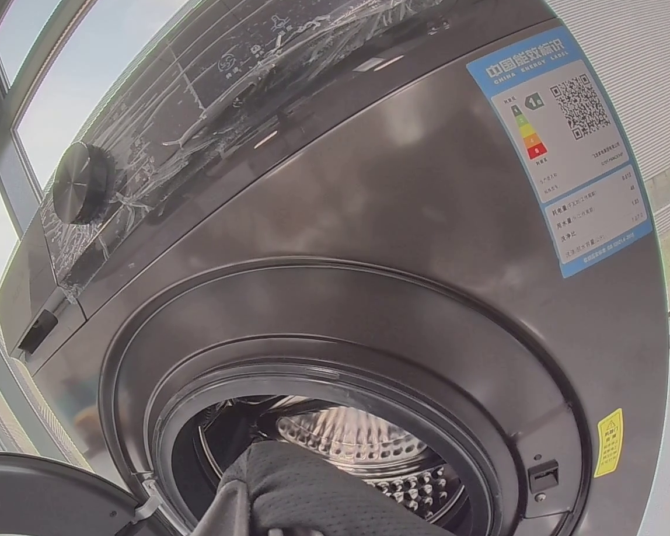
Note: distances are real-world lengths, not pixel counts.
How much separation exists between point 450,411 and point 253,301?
141mm

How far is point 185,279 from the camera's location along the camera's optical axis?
0.583 feet

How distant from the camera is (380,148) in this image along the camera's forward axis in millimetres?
147

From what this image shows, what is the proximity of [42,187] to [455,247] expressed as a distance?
5.454 ft

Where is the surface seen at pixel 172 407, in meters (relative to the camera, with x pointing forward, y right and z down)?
(0.207, -0.131, 0.114)

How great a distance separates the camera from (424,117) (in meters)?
0.142

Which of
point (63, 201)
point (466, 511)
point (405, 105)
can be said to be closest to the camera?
point (405, 105)

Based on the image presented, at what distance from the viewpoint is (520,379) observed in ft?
0.535

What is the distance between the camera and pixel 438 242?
0.502 ft

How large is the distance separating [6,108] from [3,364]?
6.141ft

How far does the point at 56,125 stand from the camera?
36.36 inches

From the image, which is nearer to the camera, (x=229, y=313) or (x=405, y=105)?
(x=405, y=105)

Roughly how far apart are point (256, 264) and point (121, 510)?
316 millimetres

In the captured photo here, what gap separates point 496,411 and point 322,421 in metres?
0.431

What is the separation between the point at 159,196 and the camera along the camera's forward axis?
0.533 ft

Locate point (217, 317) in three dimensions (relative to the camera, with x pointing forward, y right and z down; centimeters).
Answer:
(18.6, -7.5, 3.1)

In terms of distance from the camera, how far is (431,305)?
0.162 metres

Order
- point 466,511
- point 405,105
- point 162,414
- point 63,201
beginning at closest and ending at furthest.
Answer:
point 405,105, point 63,201, point 162,414, point 466,511

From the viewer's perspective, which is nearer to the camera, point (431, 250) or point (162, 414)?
point (431, 250)

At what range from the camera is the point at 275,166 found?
15.5cm

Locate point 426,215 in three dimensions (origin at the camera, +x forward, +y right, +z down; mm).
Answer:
(151, 45, -26)

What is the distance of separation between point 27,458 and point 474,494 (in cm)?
42.0

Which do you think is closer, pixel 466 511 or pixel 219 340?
pixel 219 340
